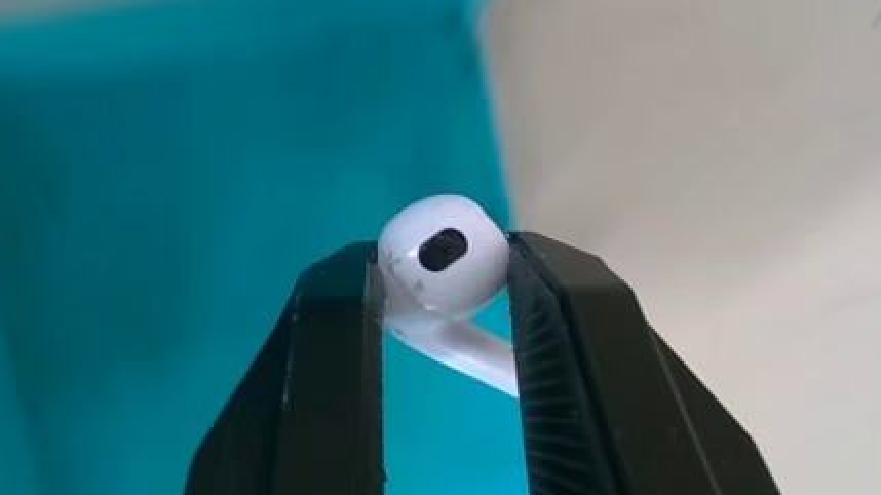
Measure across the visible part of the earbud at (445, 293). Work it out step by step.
Real span ≈ 2.1 cm
Endpoints: (440, 195), (450, 366)
Apparent span = √((450 - 440)² + (366 - 195)²) = 171 px
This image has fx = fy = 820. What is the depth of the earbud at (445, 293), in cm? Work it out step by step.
Distance = focal length × real span / apparent span = 820 × 2.1 / 171 = 10.1 cm
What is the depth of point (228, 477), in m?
0.064
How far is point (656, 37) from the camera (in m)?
0.127
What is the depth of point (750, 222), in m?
0.133
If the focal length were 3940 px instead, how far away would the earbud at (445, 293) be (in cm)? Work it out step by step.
Distance = focal length × real span / apparent span = 3940 × 2.1 / 171 = 48.4 cm
